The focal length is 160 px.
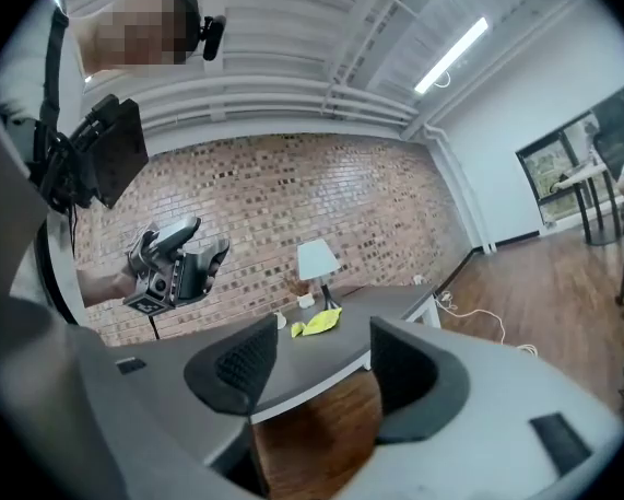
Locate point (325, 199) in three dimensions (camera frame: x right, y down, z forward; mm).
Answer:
(124, -478, 1515)

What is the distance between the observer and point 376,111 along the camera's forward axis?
1.64m

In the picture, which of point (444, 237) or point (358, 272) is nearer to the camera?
point (358, 272)

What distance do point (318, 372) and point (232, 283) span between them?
0.98 metres

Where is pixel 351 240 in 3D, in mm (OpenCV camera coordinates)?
(370, -91, 1521)

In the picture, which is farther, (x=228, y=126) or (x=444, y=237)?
(x=444, y=237)

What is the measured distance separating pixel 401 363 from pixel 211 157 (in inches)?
69.29

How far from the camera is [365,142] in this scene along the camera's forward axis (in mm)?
1891

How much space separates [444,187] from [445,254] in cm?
136.0

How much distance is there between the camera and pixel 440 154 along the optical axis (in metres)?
2.29

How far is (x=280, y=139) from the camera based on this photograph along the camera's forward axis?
1489 mm

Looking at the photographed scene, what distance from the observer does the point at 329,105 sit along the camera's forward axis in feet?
4.89

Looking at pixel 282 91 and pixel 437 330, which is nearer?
pixel 437 330

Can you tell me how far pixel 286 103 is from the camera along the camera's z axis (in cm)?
130.9

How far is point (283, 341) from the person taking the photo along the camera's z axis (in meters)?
0.64

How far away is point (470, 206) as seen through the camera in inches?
79.58

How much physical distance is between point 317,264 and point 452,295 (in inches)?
75.34

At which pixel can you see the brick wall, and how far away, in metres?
[296,189], 1.441 metres
